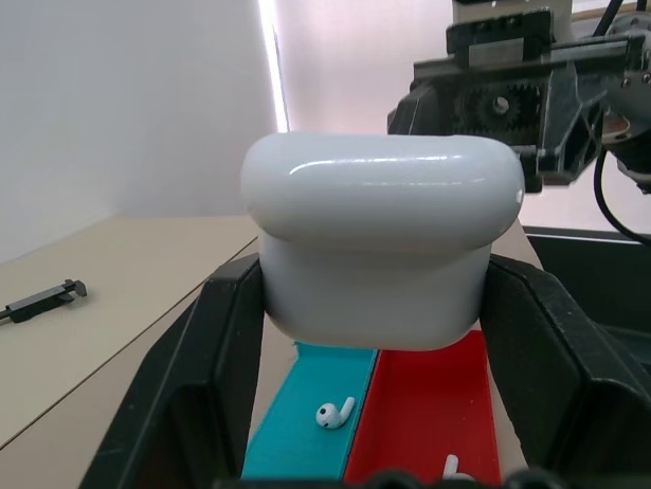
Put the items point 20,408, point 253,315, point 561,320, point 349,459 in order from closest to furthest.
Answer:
1. point 561,320
2. point 253,315
3. point 349,459
4. point 20,408

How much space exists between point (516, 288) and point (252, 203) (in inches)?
2.08

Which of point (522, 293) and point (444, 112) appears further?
point (444, 112)

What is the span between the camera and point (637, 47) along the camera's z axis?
141 millimetres

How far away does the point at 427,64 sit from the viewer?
18.4cm

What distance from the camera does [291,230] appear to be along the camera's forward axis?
0.076 metres

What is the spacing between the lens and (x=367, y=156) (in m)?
0.074

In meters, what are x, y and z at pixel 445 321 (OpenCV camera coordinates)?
(0.026, 0.017, 0.089)

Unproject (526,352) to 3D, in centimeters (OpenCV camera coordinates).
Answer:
(3.6, 1.9, 7.3)

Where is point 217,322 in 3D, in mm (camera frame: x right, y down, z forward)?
(-18, 13, 70)

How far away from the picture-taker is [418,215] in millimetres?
71

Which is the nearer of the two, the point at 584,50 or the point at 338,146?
the point at 338,146

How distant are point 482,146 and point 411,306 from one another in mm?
36

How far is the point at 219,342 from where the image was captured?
66mm

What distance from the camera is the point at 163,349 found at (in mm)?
66

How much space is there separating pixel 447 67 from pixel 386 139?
0.389ft

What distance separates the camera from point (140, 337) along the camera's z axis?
0.383 m

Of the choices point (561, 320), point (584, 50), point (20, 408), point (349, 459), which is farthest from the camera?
point (20, 408)

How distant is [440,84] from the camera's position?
170 mm

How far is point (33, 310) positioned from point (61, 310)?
27 mm

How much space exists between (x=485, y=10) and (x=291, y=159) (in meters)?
0.138

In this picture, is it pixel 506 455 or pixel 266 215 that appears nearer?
pixel 266 215

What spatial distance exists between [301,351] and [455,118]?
0.225m
